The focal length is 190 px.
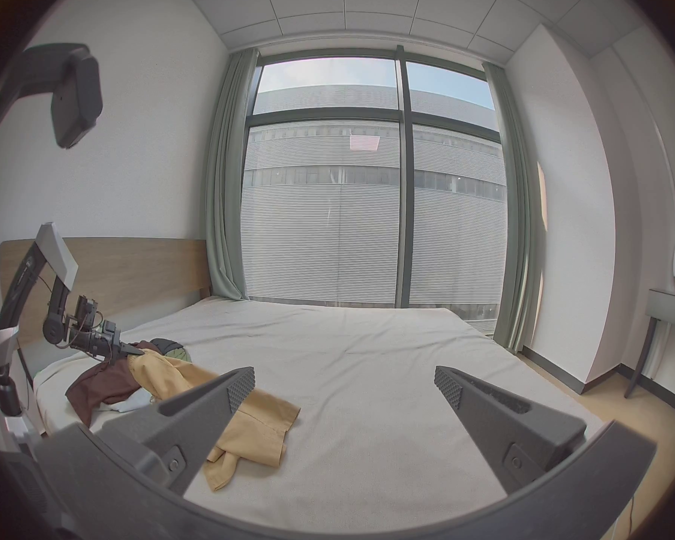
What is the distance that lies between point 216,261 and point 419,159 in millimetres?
1845

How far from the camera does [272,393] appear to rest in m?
0.510

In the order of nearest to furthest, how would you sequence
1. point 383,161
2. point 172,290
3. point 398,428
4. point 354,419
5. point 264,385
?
point 398,428
point 354,419
point 264,385
point 172,290
point 383,161

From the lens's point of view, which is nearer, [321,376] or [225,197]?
[321,376]

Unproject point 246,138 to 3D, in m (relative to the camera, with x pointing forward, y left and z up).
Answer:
(1.527, 0.865, 1.237)

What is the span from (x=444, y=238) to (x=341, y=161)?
1.072 metres

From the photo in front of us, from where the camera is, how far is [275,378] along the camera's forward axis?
0.587 metres

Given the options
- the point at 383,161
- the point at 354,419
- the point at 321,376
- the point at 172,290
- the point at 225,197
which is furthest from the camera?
the point at 383,161

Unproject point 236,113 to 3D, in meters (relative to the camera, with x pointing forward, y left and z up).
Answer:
(1.279, 0.872, 1.335)

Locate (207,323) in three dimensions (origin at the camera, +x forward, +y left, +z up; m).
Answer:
(0.939, 0.722, -0.295)

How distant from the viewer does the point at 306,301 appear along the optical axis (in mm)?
1627

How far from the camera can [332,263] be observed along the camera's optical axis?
160.1 centimetres

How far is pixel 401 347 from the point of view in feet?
2.702

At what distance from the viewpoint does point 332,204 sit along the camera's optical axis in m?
1.564

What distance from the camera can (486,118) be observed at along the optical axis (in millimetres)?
1298

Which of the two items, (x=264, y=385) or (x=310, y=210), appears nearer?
(x=264, y=385)

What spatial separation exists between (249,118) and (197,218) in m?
1.049

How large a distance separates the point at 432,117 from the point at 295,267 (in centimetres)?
181.5

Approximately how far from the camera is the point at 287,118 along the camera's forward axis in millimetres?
1466

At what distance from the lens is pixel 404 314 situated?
129.4cm

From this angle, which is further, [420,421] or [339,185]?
[339,185]

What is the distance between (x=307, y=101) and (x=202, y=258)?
167.9 centimetres

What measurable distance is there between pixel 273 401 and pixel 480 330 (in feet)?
5.893
